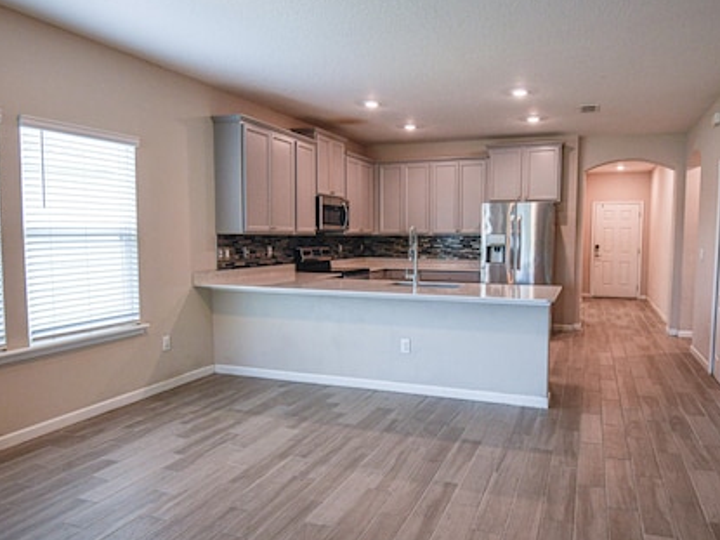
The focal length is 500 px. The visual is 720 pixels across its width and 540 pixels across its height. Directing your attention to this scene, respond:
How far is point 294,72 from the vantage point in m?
4.41

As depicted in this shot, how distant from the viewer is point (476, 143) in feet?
23.3

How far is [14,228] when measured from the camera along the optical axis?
344 centimetres

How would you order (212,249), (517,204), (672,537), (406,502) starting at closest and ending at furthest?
1. (672,537)
2. (406,502)
3. (212,249)
4. (517,204)

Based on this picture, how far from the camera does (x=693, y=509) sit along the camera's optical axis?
2.26m

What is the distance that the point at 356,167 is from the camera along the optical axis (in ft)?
23.0

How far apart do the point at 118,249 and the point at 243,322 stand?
1271mm

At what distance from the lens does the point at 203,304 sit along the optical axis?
195 inches

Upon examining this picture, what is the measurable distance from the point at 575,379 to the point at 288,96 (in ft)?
13.0

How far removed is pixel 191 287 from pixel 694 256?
19.6 ft

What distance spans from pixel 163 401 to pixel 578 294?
529 centimetres

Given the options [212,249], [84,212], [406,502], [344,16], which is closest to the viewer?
[406,502]

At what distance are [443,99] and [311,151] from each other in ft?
5.54

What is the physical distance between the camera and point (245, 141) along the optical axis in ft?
16.0

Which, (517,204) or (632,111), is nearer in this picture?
(632,111)

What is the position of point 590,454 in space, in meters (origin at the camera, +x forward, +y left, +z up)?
(2.93, -1.44, -1.14)

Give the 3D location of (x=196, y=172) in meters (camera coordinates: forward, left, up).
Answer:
(4.77, 1.44, 0.88)

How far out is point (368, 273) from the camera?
274 inches

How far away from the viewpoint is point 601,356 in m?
5.26

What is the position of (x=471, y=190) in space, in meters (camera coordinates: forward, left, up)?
(6.94, -1.60, 1.13)

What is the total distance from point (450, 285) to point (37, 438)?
126 inches

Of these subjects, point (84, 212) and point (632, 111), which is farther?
point (632, 111)
